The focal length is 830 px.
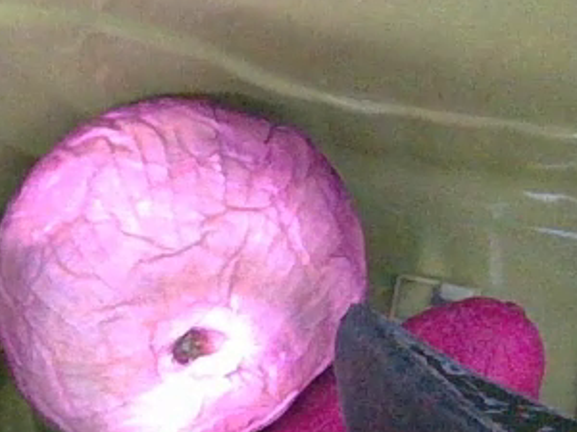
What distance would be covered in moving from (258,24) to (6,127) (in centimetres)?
5.2

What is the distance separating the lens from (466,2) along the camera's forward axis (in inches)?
4.55

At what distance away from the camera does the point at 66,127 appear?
0.523 ft

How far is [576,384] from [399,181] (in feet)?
0.192

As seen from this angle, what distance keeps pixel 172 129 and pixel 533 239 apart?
91 millimetres

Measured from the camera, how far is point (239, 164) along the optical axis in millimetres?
153

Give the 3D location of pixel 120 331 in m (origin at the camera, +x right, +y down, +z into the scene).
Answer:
(-0.030, 0.021, 0.146)

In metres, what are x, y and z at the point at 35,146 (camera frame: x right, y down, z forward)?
(-0.051, -0.014, 0.160)

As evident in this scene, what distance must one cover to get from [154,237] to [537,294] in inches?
3.71

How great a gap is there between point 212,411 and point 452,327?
0.048 m

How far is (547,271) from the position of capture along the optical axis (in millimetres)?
196

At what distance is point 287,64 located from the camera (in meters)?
0.149

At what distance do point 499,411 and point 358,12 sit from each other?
2.32 inches

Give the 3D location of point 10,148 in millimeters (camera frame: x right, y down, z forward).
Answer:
(-54, -13, 156)

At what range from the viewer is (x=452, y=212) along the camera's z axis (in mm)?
199

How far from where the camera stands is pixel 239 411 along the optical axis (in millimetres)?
157

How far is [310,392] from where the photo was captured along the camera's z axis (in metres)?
0.168

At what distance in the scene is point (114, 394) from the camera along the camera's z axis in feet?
0.492
